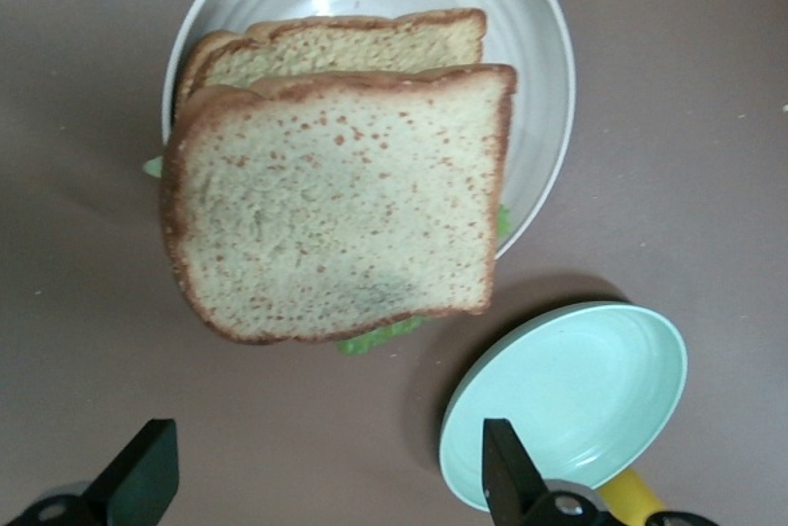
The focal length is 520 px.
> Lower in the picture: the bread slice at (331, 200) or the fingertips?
the fingertips
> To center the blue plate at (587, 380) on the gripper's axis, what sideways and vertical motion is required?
right 7.3 inches / down 2.9 inches
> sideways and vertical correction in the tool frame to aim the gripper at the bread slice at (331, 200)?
left 0.1 inches / up 2.8 inches
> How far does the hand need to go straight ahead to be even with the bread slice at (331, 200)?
1.6 inches
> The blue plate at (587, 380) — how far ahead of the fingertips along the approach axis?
9.3 inches
